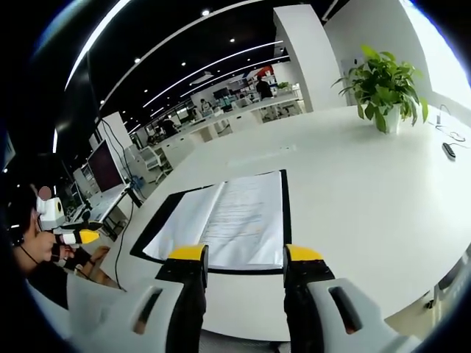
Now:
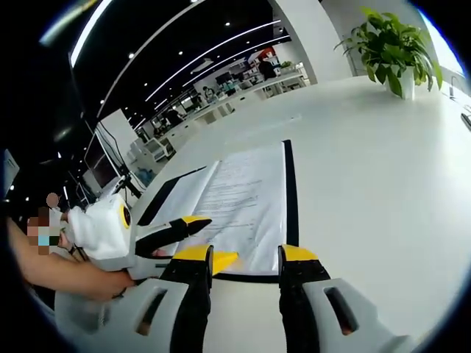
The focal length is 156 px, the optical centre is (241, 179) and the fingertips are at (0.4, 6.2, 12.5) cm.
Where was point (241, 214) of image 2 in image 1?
[248, 227]
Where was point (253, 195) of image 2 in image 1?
[257, 213]
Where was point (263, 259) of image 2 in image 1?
[267, 256]
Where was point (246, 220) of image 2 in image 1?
[253, 231]
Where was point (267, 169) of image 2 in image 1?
[268, 194]
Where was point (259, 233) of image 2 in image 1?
[263, 239]
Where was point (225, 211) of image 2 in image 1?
[234, 224]
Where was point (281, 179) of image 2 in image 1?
[279, 202]
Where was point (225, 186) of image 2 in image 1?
[233, 205]
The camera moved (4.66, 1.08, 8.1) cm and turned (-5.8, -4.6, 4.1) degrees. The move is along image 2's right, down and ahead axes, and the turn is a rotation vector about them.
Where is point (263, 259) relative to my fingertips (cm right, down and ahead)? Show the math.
Same point in image 1: (267, 256)
Lens distortion: too large to triangulate
Estimated depth ~ 15.9 cm
Right of the camera ~ 2.5 cm
Down from the camera ~ 9.1 cm
Offset = (right, down, depth) - fingertips = (2.5, 9.1, 15.9) - (0.4, 6.2, 12.5) = (2.1, 2.9, 3.4) cm
Between the fingers? no
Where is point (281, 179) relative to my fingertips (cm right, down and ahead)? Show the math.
Same point in image 1: (279, 202)
Lens distortion: too large to triangulate
Estimated depth ~ 25.7 cm
Right of the camera = (x - centre x) * depth / focal length = (281 - 241) * 25.7 / 156 = 6.6 cm
Down from the camera = (y - centre y) * depth / focal length = (179 - 179) * 25.7 / 156 = 0.0 cm
Offset = (right, down, depth) - fingertips = (6.6, 0.0, 25.7) - (0.4, 6.2, 12.5) = (6.2, -6.2, 13.2) cm
Between the fingers? no
